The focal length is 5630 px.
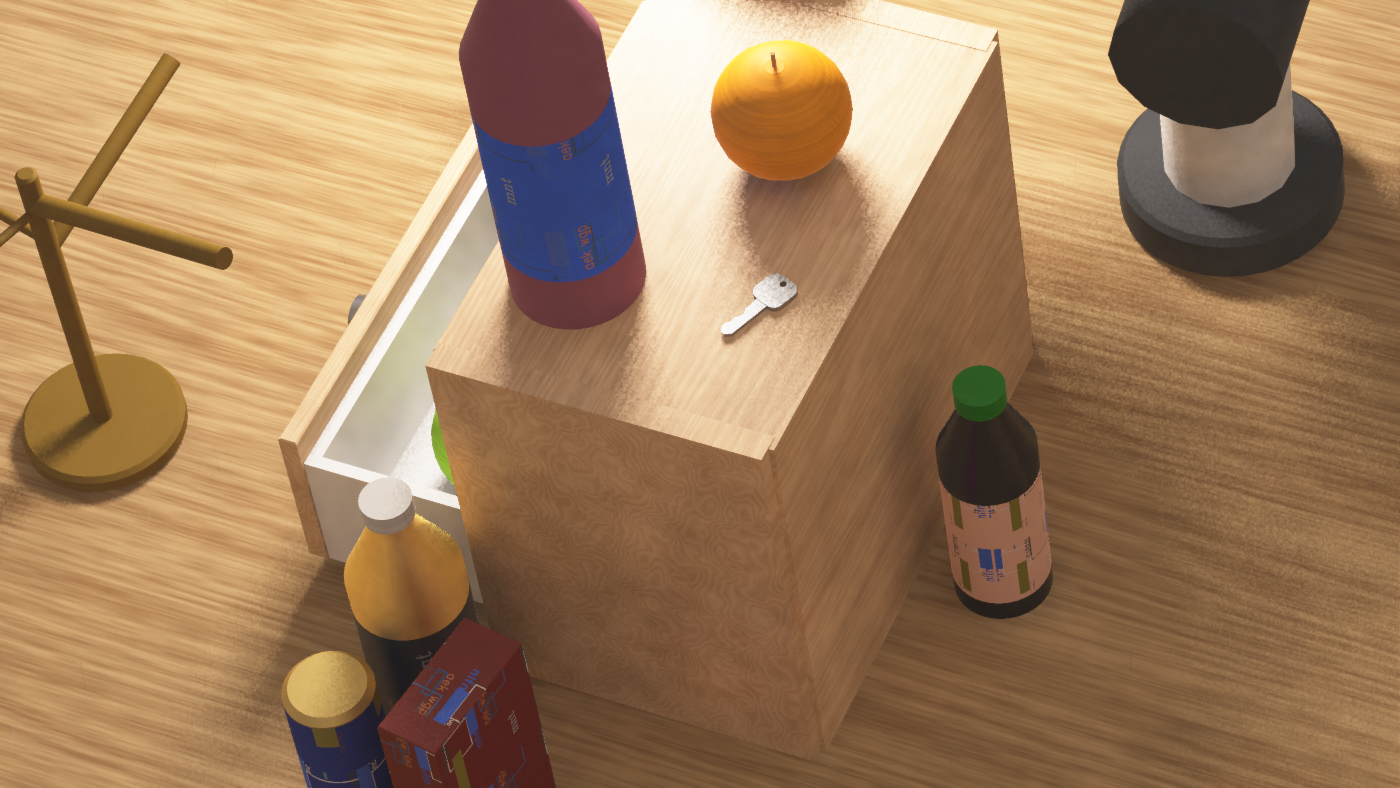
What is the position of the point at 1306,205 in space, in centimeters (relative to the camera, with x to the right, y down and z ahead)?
(36.5, -11.3, 338.5)

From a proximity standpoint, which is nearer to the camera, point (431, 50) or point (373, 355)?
point (373, 355)

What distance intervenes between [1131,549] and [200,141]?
68.8cm

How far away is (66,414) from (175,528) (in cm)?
11.0

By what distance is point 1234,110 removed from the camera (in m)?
3.295

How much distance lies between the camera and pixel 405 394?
3.346 m

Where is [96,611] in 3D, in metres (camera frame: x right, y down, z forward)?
(-0.358, 0.129, 3.342)

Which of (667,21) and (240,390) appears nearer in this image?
(667,21)

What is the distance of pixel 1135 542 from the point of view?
10.770 feet

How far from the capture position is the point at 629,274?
10.053 ft

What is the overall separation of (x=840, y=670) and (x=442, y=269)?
1.182 feet

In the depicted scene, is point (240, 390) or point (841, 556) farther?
point (240, 390)

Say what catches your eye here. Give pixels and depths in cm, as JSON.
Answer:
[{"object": "bottle", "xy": [993, 500], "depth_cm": 317.4}]

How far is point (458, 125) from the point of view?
355.7cm

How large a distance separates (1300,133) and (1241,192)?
0.067 m

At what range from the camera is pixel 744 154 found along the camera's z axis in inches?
121.56

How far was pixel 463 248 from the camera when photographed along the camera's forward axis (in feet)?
11.055

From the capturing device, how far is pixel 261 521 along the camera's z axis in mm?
3371
